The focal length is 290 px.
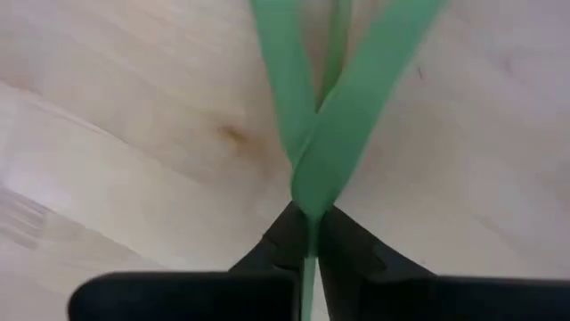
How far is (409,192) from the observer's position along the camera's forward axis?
0.113m

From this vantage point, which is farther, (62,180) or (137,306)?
(62,180)

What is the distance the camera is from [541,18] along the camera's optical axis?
0.298 ft

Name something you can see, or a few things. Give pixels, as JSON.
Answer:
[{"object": "leaf", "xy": [310, 198]}]

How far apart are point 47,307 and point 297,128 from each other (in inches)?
6.20

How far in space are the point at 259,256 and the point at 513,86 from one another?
103 mm

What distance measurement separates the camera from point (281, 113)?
0.345ft

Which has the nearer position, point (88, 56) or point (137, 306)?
point (137, 306)

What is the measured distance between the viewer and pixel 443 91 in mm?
100

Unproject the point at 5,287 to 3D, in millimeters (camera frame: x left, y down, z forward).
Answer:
(139, 62, 142)

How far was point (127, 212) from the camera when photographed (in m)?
0.124

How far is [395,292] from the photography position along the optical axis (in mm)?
46

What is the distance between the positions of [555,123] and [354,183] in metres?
0.073

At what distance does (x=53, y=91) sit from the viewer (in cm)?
10.8

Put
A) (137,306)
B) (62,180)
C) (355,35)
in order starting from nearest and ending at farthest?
(137,306) → (355,35) → (62,180)

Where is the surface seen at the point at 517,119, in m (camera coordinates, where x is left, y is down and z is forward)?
(-0.083, -0.016, 0.102)

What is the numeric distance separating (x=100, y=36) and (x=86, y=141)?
0.041 metres

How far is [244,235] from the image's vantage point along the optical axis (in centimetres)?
12.4
